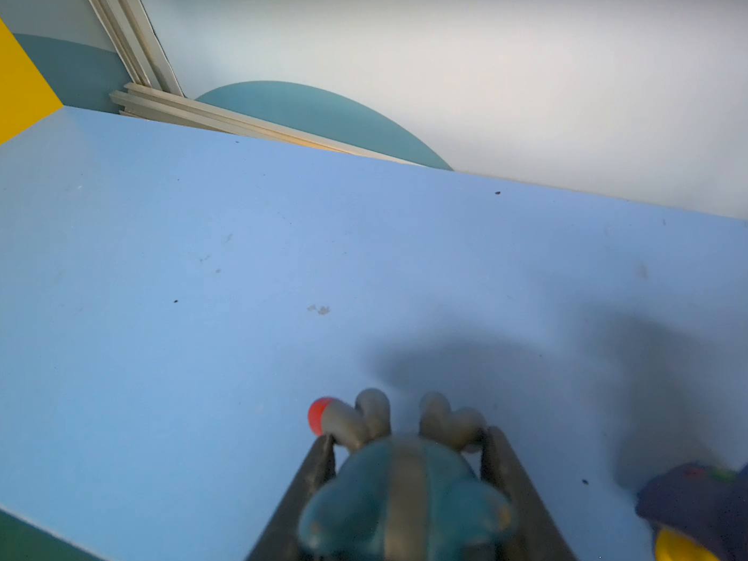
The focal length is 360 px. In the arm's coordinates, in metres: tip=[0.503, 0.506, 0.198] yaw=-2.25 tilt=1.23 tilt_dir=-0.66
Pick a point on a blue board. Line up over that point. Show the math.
Blue board: at (156, 285)
Spot straight below the gripper: (395, 458)
Offset right in the image ≈ -0.119 m
Offset up in the image ≈ 0.082 m
Image right, in the arm's axes = (cos(yaw), sin(yaw)) = (cos(-2.25), sin(-2.25)) = (-0.628, -0.778)
Image up, in the arm's axes = (-sin(yaw), cos(yaw)) = (0.778, -0.628)
Move = offset right * image right + offset up * image up = -0.119 * (-0.628, -0.778) + 0.082 * (0.778, -0.628) = (0.139, 0.041) m
Target = tip + move = (0.503, 0.506) + (0.139, 0.041) = (0.642, 0.547) m
Distance to move = sqrt(0.139^2 + 0.041^2) = 0.145 m
Already lined up (within 0.02 m)? 0.145 >= 0.02, so no
